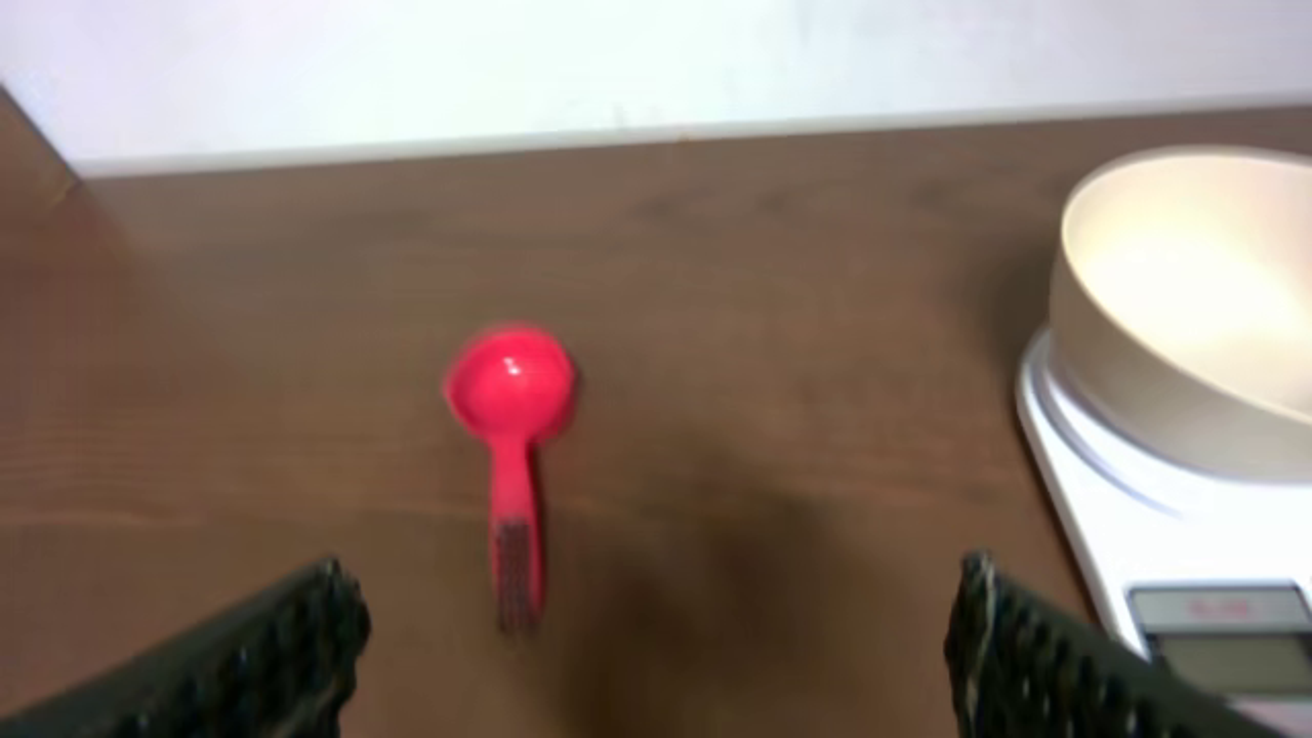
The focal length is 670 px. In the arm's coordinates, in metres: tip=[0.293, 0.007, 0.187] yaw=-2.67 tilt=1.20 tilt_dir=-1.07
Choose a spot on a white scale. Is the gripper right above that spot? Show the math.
White scale: pixel (1192, 542)
Going straight down, the gripper lands: below the picture
Error right in the picture ≈ 0.207 m
Error up in the picture ≈ 0.093 m
Picture right, in the arm's axes = (cos(yaw), sin(yaw)) = (cos(-2.67), sin(-2.67)) = (-0.891, -0.454)
Picture up, in the arm's axes = (-sin(yaw), cos(yaw)) = (0.454, -0.891)
Move = error right * picture right + error up * picture up = 0.207 * (-0.891, -0.454) + 0.093 * (0.454, -0.891) = (-0.142, -0.177) m
Target = tip + move = (0.293, 0.007) + (-0.142, -0.177) = (0.151, -0.170) m
Distance to move = sqrt((-0.142)^2 + (-0.177)^2) = 0.227 m
Lined up (within 0.02 m)? 0.227 >= 0.02, so no
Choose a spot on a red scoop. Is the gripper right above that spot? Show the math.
Red scoop: pixel (513, 372)
Going straight down, the gripper lands: below the picture
Error right in the picture ≈ -0.095 m
Error up in the picture ≈ 0.208 m
Picture right, in the arm's axes = (cos(yaw), sin(yaw)) = (cos(-2.67), sin(-2.67)) = (-0.891, -0.454)
Picture up, in the arm's axes = (-sin(yaw), cos(yaw)) = (0.454, -0.891)
Move = error right * picture right + error up * picture up = -0.095 * (-0.891, -0.454) + 0.208 * (0.454, -0.891) = (0.179, -0.142) m
Target = tip + move = (0.293, 0.007) + (0.179, -0.142) = (0.472, -0.135) m
Distance to move = sqrt(0.179^2 + (-0.142)^2) = 0.228 m
Lined up (within 0.02 m)? 0.228 >= 0.02, so no
